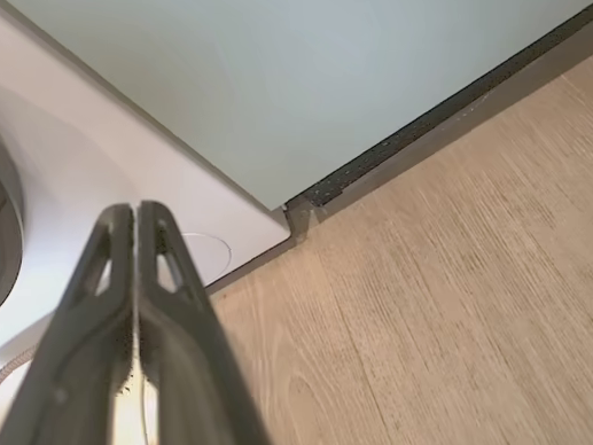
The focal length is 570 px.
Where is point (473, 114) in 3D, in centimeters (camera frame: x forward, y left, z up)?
(62.2, -17.3, 11.1)

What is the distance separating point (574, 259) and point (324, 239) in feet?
0.747

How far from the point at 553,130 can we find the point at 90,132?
1.362ft

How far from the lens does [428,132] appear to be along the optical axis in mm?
642

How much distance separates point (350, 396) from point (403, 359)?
0.058 metres

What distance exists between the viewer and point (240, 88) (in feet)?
1.524

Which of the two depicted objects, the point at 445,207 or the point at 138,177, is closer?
the point at 138,177

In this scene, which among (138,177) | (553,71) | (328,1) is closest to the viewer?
(328,1)

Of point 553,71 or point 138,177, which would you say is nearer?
point 138,177

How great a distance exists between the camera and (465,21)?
1.583 feet

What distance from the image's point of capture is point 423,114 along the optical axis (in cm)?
55.2

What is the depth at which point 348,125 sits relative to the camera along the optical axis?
0.533 metres

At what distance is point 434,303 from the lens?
560 mm

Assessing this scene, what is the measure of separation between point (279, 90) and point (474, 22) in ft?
0.531

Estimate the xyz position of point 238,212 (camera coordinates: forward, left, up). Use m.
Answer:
(0.583, 0.059, 0.010)

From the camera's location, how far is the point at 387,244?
0.609 m

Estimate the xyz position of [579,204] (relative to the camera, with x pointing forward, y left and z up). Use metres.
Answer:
(0.533, -0.224, 0.018)

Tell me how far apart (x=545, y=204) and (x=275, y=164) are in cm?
22.7

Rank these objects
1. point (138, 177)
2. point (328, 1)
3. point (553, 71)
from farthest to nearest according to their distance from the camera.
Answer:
point (553, 71) > point (138, 177) > point (328, 1)

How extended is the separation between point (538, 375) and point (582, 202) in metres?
0.146

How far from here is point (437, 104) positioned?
0.547 meters

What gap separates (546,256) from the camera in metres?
0.529

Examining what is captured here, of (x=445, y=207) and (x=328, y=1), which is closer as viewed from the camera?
(x=328, y=1)
